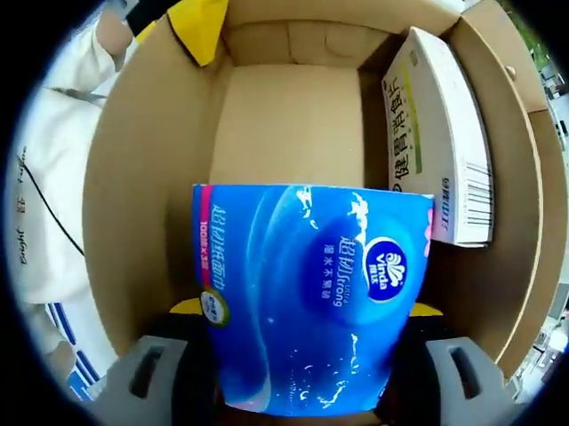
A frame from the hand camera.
Please tell me the depth of the spot at (332, 90) as seen from the camera. [centimetres] No need to be exact. Digits only.
Answer: 11
Which of these is closer to the viewer: the spot at (304, 201) or the spot at (185, 117)?
Answer: spot at (304, 201)
What's the distance from my viewpoint to the spot at (296, 73)? [centimetres] No need to be exact. Digits only.
Answer: 11
If I'm looking through this camera, how far away is the spot at (246, 106)? [centimetres] No need to be exact. Digits only.
Answer: 11
how far away is the spot at (164, 243) from the camera in this shot
[centimetres] No need to be exact. Digits only.
Answer: 7
